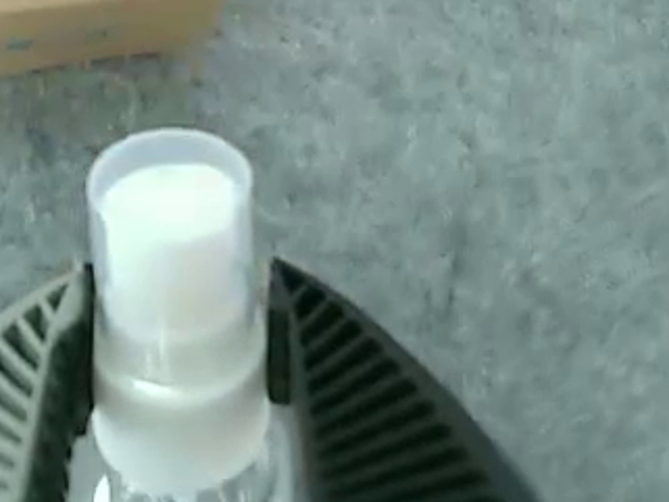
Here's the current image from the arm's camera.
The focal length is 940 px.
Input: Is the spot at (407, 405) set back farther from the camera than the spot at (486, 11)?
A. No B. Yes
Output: A
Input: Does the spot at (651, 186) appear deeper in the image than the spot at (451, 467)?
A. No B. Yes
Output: B
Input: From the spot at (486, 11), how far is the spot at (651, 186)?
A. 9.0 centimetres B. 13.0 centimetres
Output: A
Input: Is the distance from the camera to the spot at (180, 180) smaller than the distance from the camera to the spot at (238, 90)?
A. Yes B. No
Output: A
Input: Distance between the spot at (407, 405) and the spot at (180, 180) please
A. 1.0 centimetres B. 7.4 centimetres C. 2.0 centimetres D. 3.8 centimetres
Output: D
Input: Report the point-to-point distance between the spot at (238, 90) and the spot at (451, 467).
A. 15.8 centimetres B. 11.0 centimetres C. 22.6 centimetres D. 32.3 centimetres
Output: C
